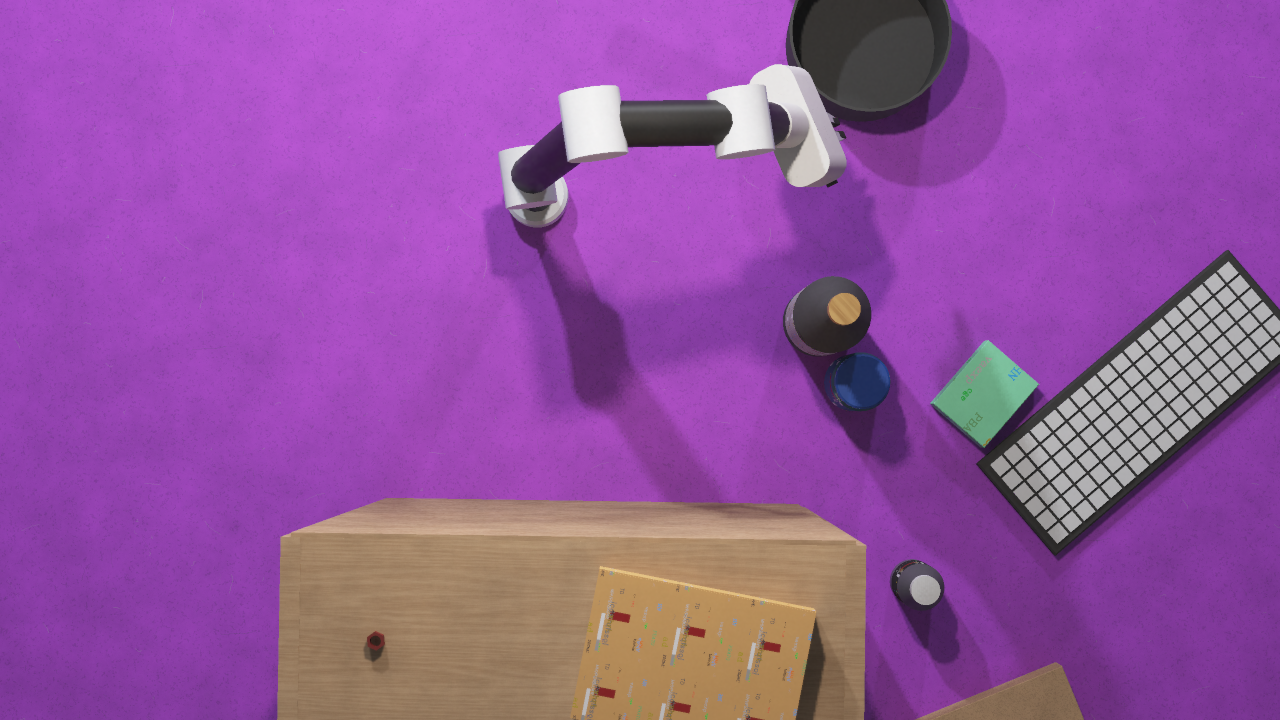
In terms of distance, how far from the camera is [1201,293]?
7.314 feet

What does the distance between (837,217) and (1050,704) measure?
1.870 ft

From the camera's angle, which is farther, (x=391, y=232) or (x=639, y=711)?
(x=391, y=232)

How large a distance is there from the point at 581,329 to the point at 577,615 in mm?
660

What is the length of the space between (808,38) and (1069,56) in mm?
286

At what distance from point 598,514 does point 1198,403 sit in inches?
27.59

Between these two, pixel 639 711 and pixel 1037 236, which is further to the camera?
pixel 1037 236

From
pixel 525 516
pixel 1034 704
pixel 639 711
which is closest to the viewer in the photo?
pixel 639 711

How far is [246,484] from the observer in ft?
7.359

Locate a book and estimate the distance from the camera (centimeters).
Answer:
(689, 653), 160.2 centimeters

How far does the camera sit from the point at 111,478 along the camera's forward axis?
2243 mm

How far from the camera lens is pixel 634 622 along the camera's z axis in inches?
63.08

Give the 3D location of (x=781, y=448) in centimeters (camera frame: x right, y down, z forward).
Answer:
(15.4, 9.6, 224.3)

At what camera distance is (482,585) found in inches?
64.16

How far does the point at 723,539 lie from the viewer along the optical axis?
163.0 cm

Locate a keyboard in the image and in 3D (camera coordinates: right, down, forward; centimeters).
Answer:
(1138, 403), at (53.8, 4.7, 222.7)

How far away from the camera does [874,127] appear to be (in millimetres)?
2251

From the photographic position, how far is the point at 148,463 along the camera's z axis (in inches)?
88.33

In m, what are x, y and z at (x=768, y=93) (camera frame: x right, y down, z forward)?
(0.119, -0.247, 1.915)
